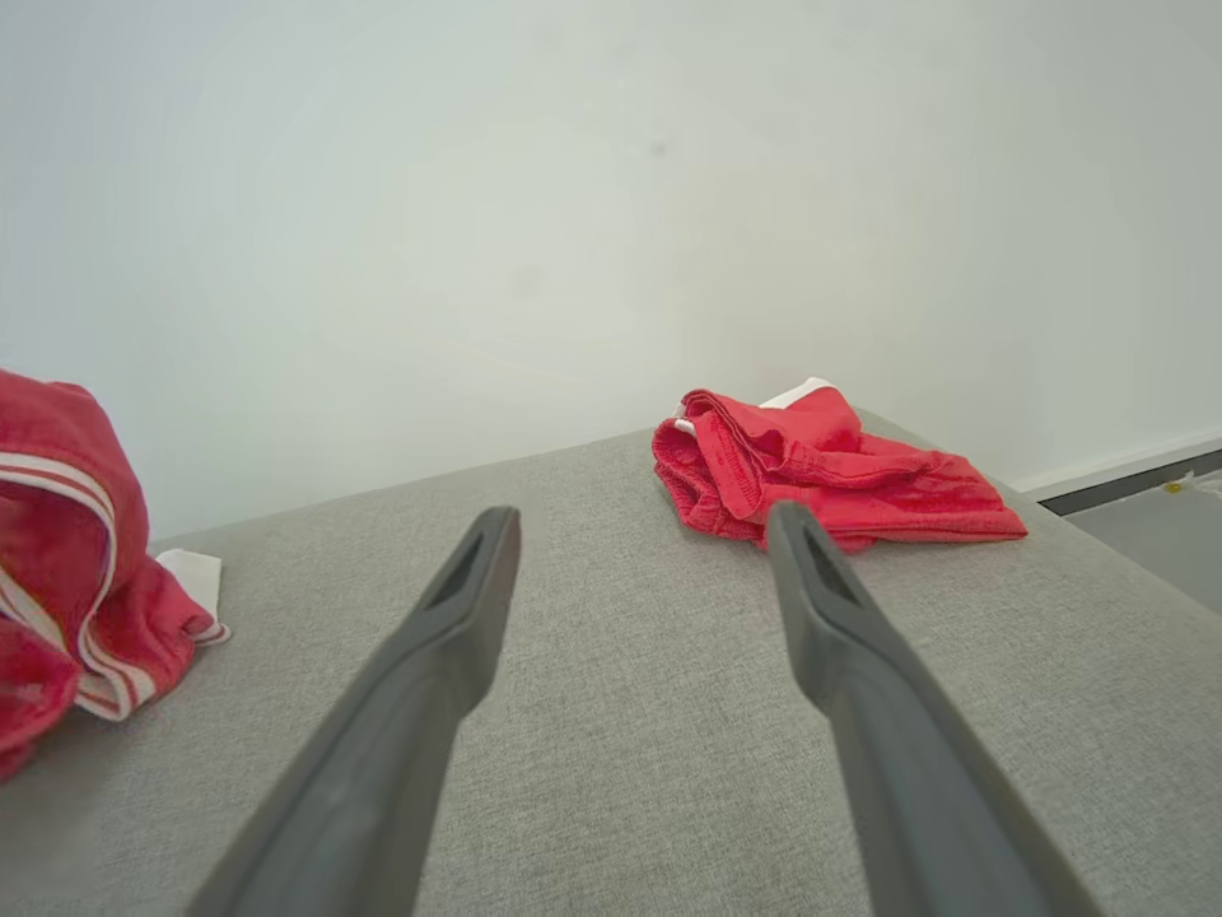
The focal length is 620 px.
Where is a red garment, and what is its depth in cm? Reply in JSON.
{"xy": [746, 456], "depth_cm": 32.8}
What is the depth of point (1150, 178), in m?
0.70
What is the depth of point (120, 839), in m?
0.21
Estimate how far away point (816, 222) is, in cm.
62.3
